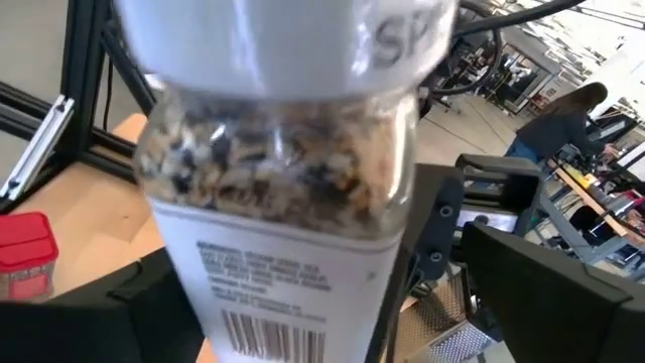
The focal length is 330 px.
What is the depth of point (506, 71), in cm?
444.9
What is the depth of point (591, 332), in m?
0.063
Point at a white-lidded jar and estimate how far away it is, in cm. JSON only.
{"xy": [274, 157], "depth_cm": 4.9}
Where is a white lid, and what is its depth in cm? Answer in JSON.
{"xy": [278, 49], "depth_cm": 4.1}
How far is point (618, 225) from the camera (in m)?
2.627
